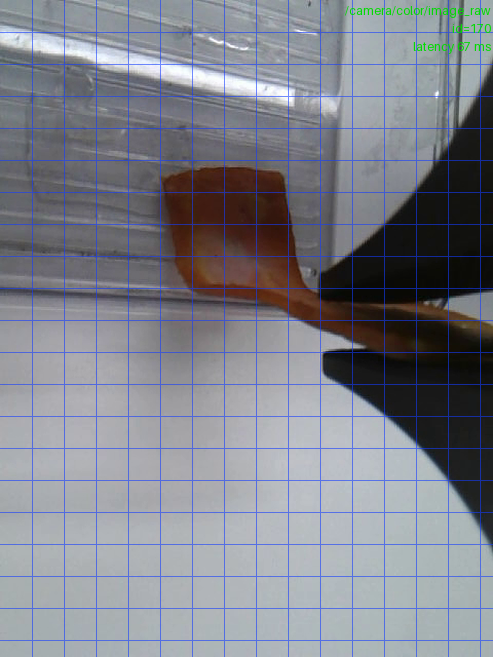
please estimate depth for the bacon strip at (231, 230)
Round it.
17 cm
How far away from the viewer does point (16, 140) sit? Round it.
15 cm
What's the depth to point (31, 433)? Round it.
15 cm
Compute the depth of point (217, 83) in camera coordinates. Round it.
17 cm
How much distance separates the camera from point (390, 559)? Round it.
20 cm
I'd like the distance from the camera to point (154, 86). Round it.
17 cm
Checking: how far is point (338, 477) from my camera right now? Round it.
19 cm
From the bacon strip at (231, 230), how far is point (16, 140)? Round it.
7 cm
